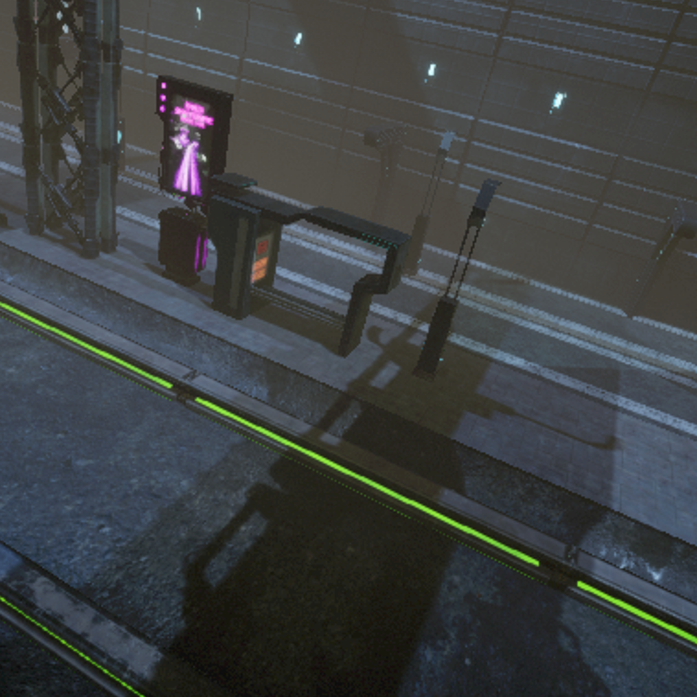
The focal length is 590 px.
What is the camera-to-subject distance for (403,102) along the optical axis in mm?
26564

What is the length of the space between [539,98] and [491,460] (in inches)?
666

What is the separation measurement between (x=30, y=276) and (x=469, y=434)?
47.8 ft

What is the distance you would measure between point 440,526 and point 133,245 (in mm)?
14782

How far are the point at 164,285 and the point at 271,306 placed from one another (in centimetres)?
351

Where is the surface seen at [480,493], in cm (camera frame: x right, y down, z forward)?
(320, 355, 1448)

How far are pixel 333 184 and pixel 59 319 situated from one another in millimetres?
16995

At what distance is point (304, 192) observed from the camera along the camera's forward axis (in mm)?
30337

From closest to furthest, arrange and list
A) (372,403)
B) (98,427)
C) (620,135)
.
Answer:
1. (98,427)
2. (372,403)
3. (620,135)

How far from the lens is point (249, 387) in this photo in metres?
16.2

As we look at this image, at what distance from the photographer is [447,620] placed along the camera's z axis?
11478 millimetres

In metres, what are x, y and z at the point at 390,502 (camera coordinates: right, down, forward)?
(0.96, 3.62, 13.76)

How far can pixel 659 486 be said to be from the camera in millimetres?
15103

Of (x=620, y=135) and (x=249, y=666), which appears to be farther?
(x=620, y=135)

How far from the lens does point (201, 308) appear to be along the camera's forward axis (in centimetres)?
1807

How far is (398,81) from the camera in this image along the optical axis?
26544mm

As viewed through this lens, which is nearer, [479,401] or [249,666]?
[249,666]

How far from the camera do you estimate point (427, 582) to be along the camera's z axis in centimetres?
1219

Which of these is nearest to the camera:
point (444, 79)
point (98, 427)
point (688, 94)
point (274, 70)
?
point (98, 427)

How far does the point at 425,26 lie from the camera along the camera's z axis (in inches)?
988

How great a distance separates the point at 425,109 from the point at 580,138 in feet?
21.6

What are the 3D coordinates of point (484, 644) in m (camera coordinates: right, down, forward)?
(2.55, 5.60, 11.20)

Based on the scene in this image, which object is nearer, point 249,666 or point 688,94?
point 249,666
